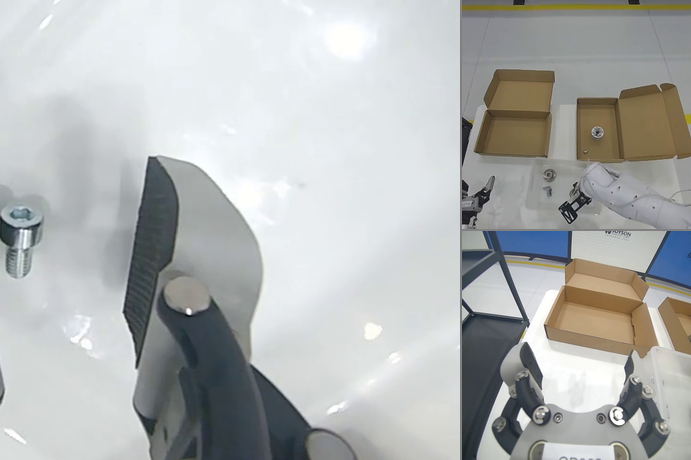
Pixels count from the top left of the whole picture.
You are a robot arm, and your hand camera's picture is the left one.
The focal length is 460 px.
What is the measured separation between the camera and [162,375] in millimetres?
85

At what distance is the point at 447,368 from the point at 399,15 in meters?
0.127

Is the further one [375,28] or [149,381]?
[375,28]

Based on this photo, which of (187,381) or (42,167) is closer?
(187,381)

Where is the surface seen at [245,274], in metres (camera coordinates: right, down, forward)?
(0.002, 0.010, 0.097)

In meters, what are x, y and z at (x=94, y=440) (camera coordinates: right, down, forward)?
(-0.050, 0.080, 0.170)

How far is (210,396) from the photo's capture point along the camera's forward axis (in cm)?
7.4

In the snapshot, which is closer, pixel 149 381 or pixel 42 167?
pixel 149 381

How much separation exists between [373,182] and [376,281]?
0.117ft

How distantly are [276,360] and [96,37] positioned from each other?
0.122 meters

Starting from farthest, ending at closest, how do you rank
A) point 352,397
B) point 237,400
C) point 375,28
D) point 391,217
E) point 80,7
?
point 352,397
point 391,217
point 375,28
point 80,7
point 237,400

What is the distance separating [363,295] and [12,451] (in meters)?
0.135

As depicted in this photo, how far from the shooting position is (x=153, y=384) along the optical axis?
87 millimetres

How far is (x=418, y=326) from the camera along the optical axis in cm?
17.9

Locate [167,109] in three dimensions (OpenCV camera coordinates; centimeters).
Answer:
(-1.6, -3.0, 11.7)

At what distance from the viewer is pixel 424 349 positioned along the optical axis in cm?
18.5

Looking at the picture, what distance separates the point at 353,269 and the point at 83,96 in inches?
3.92

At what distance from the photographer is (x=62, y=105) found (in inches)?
4.23

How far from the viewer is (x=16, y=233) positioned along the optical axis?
0.109 metres

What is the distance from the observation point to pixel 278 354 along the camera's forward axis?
0.170 m

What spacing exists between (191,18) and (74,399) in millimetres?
130

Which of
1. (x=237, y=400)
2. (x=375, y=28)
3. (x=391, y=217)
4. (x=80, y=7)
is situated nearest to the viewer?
(x=237, y=400)

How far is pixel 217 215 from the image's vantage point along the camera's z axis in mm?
101
